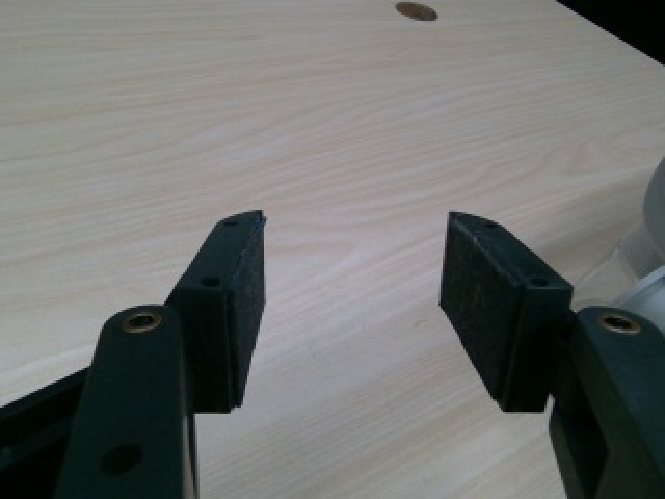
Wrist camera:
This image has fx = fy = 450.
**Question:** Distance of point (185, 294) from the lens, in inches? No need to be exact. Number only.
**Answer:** 3

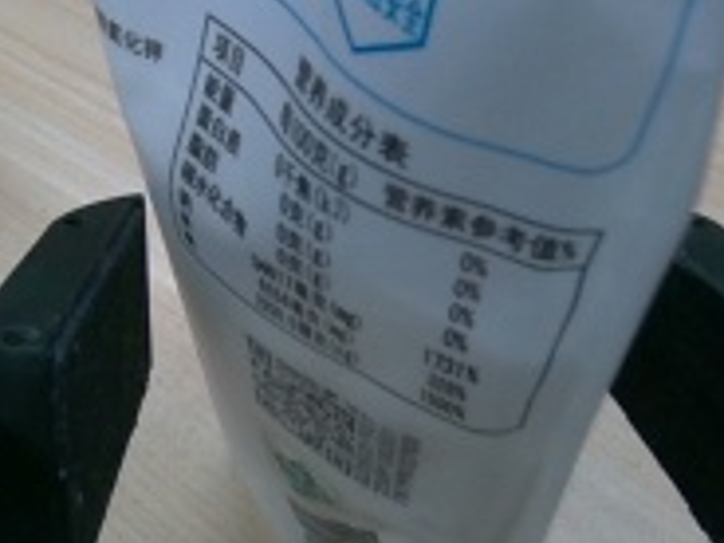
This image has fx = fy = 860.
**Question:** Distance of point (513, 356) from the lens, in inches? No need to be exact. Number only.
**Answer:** 2

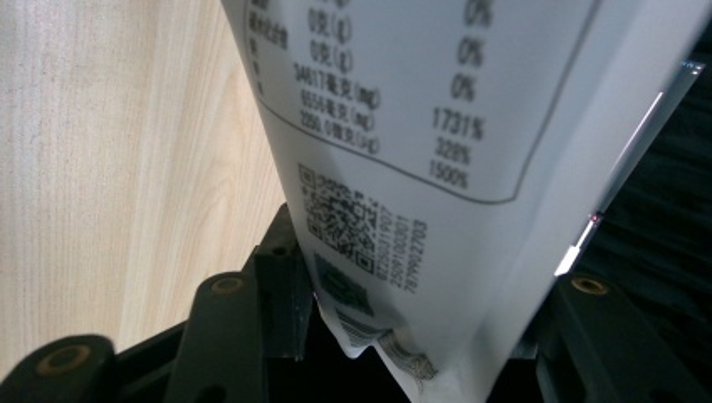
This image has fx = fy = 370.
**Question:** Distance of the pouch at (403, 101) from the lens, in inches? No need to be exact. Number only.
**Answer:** 2

